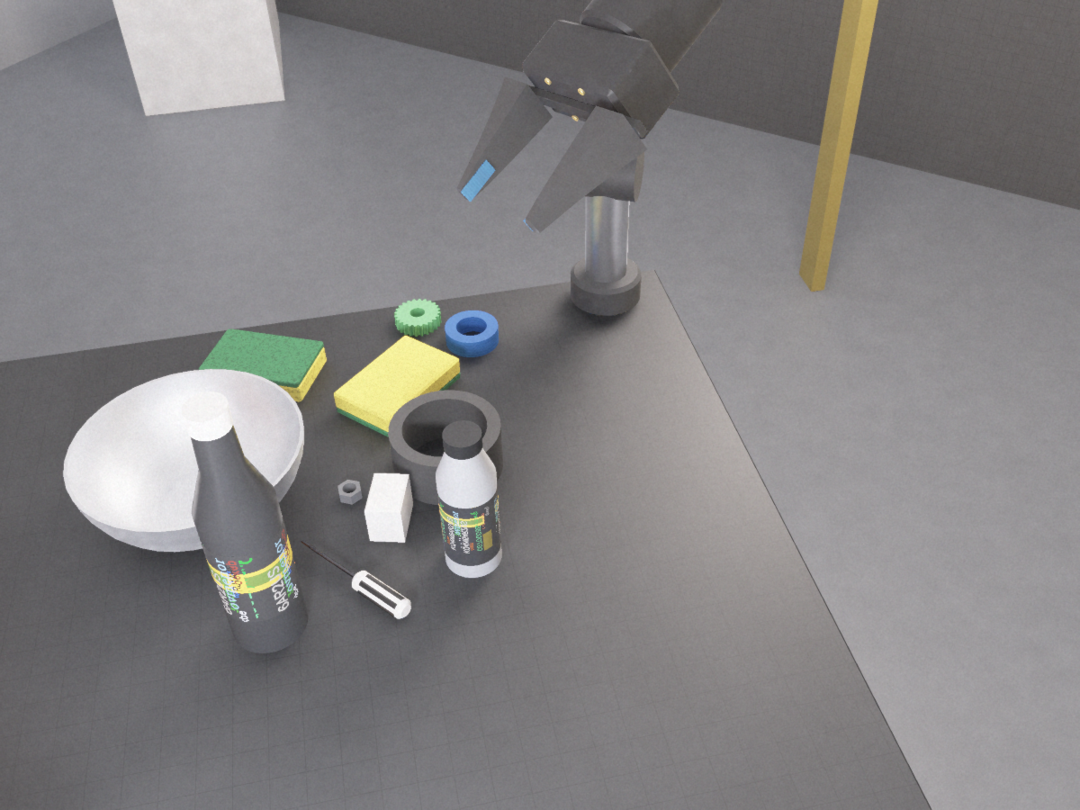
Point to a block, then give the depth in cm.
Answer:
[389,508], 89.9 cm

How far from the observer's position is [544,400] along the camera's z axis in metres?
1.06

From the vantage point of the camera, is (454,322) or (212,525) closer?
(212,525)

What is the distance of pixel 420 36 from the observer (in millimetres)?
3899

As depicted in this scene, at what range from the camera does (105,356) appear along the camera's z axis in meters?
1.12

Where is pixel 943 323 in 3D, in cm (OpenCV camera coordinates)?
(98.8, -19.9, 264.2)

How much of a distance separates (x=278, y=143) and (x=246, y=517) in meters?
2.87

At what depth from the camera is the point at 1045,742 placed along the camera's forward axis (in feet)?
5.88

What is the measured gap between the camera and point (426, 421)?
3.277 ft

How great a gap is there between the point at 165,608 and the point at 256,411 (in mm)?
203

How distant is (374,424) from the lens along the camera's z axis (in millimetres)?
1022

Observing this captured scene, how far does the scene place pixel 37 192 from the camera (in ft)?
10.54

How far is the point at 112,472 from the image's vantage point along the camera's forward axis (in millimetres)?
955

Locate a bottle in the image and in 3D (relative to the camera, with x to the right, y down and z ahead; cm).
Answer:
(468, 502), at (-5.5, 7.5, 83.3)

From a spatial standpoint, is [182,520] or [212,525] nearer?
[212,525]

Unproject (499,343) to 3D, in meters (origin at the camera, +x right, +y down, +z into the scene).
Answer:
(-0.043, -0.064, 1.125)

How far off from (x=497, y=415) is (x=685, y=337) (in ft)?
0.84

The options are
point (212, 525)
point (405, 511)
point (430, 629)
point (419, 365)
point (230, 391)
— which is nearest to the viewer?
point (212, 525)

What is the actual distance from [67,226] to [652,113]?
2.79 m
